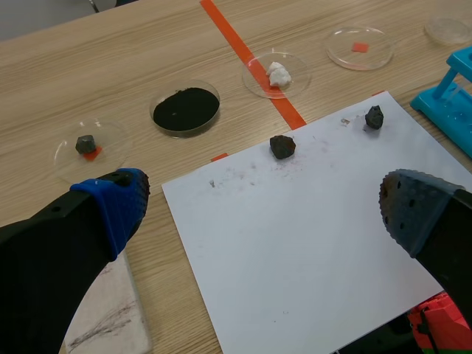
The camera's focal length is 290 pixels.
### Before I do anything, I need to know how wide the smaller dark mineral at pixel [282, 145] is.
About 2.6 centimetres.

### What's the distance from my viewpoint to the smaller dark mineral at pixel [282, 145]?
About 31.0 centimetres.

### The white paper at pixel [300, 269] is how far from the rough black mineral chunk at pixel [85, 143]?
About 26.5 centimetres.

### What depth does the camera see the rough black mineral chunk at pixel [85, 143] at?
About 32.3 centimetres.

